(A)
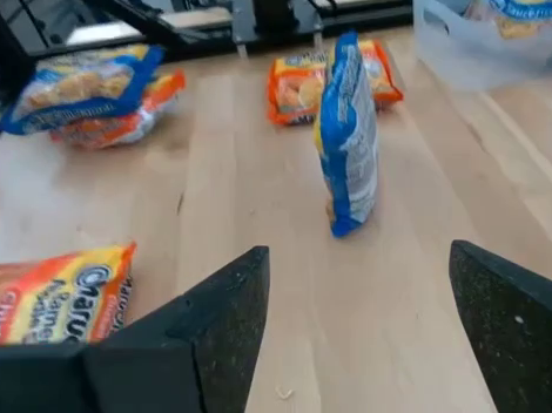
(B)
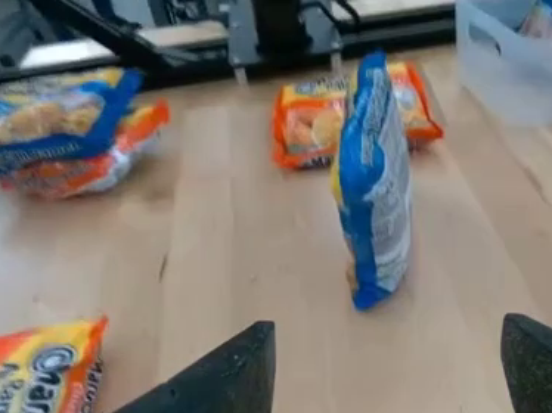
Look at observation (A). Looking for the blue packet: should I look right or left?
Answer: left
